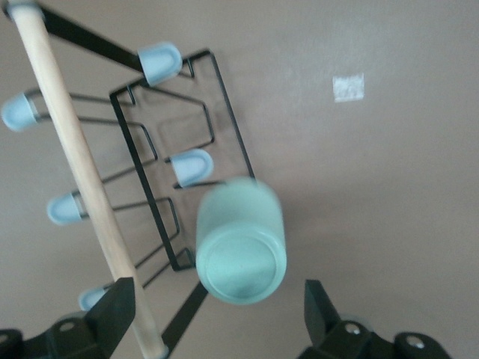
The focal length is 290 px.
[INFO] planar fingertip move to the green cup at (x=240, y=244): Right by 1.1 centimeters, up by 1.5 centimeters
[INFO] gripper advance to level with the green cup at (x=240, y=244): 2.7 centimeters
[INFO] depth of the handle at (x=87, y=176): 16.8 centimeters
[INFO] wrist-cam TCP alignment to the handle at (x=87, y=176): Left by 7.9 centimeters, up by 6.1 centimeters
